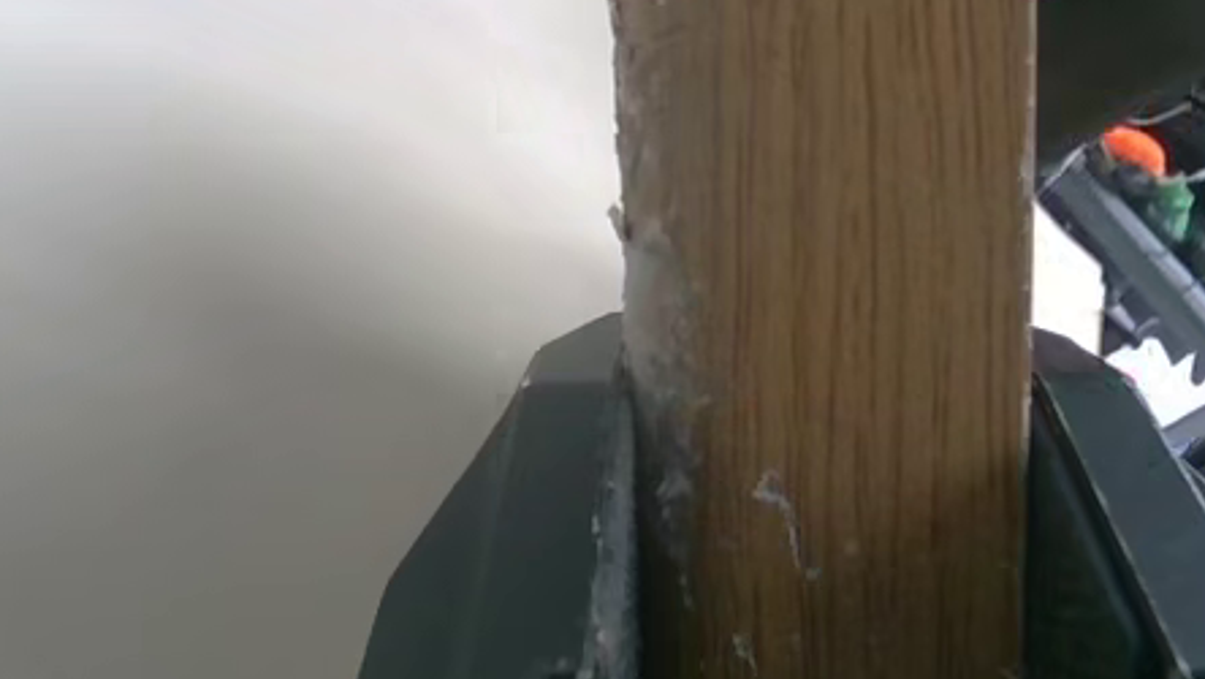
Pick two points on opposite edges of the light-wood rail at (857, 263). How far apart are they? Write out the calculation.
Real size ≈ 2.6 cm
Edge pixels: (625, 263), (1029, 263)
Size in pixels = 1029 - 625 = 404 px
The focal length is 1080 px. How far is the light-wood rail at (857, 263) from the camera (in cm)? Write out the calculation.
Depth = focal length * real size / size in pixels = 1080 * 2.6 / 404 = 7.0 cm
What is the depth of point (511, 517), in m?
0.064
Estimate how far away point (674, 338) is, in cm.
6.9
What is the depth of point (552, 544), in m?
0.062
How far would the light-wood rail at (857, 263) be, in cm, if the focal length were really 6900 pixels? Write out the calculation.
Depth = focal length * real size / size in pixels = 6900 * 2.6 / 404 = 44.4 cm
